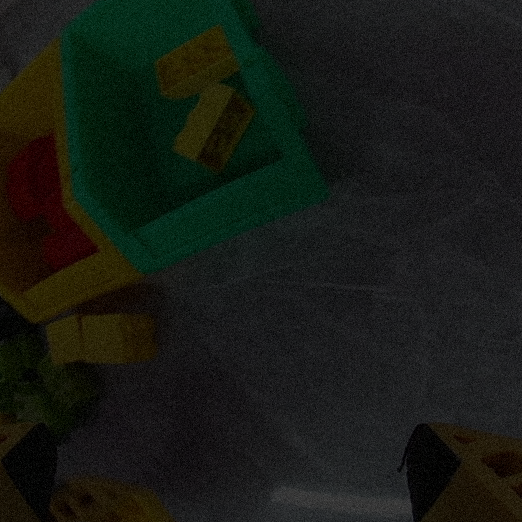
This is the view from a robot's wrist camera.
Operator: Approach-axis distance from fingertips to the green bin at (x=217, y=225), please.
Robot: Roughly 14.5 cm ahead of the tips.
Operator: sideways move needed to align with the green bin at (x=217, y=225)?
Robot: I'd say 0.7 cm left.
